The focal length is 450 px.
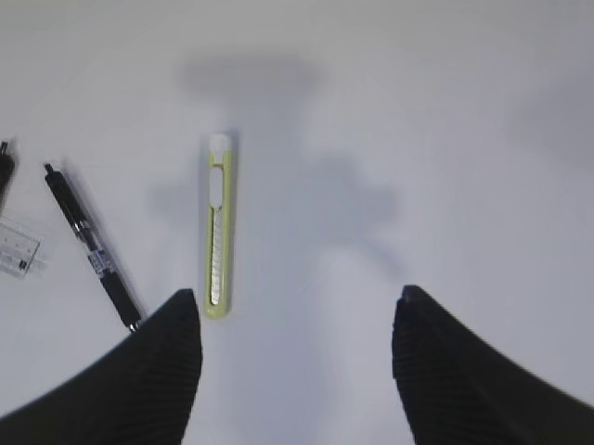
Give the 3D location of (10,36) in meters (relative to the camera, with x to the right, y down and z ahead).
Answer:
(-0.224, -0.131, 0.357)

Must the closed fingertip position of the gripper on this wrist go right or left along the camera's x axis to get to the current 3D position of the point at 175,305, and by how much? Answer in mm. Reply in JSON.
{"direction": "left", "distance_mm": 27}

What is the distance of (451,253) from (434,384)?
213mm

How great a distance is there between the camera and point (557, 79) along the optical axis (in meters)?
0.295

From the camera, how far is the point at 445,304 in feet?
0.948

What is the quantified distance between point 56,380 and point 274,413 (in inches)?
6.09

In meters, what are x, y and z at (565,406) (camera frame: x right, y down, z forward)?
(0.039, 0.030, 0.068)

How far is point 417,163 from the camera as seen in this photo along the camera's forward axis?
301 mm

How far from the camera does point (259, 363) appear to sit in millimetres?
301

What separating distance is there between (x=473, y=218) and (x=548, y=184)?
0.165 feet

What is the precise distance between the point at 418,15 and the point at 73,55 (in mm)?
254

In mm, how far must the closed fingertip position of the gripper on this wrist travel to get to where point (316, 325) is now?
186

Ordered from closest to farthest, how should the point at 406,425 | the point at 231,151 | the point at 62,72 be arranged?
the point at 406,425 < the point at 231,151 < the point at 62,72

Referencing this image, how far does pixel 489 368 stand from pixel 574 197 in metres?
0.250

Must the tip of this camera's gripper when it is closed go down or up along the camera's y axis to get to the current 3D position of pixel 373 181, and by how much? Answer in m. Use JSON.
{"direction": "up", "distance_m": 0.041}

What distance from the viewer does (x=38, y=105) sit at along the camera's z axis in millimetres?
345

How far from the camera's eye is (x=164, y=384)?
91 millimetres

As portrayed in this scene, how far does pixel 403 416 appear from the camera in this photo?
286 mm

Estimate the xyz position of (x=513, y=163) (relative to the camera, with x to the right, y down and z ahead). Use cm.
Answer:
(13.7, -2.7, 29.2)

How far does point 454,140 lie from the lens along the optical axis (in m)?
0.299

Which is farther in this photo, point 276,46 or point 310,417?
point 276,46

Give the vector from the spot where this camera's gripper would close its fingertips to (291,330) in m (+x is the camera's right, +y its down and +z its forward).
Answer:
(-0.003, 0.057, 0.179)

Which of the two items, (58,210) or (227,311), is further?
(58,210)

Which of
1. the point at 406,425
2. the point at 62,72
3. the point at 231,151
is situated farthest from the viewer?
the point at 62,72

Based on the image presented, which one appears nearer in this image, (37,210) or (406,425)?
(406,425)

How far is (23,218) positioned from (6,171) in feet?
0.119

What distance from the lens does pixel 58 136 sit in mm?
339
